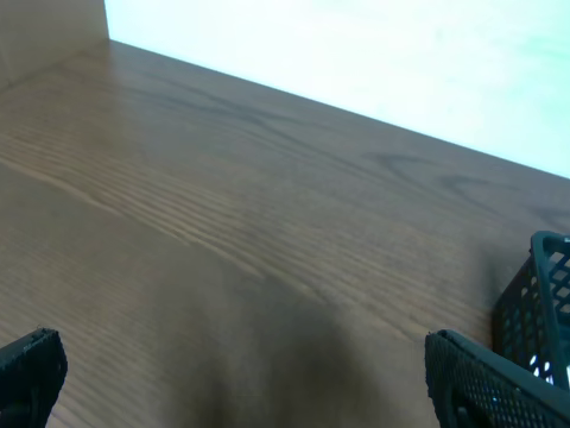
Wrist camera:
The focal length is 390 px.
Give the distance from the end effector fingertips to the black basket at 553,314.
About 276 mm.
